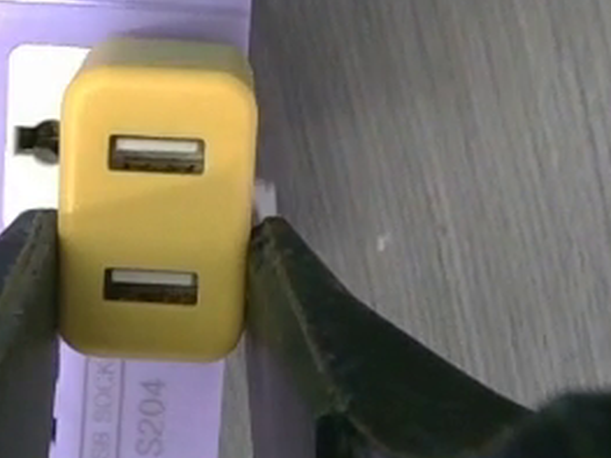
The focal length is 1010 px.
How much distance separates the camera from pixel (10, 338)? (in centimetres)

About 9.5 cm

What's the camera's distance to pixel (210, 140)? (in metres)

About 0.129 m

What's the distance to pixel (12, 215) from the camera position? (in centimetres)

About 16.8 cm

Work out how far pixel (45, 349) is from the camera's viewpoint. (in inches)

About 4.6 in

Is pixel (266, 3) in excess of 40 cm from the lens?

No

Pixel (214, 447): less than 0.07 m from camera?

No

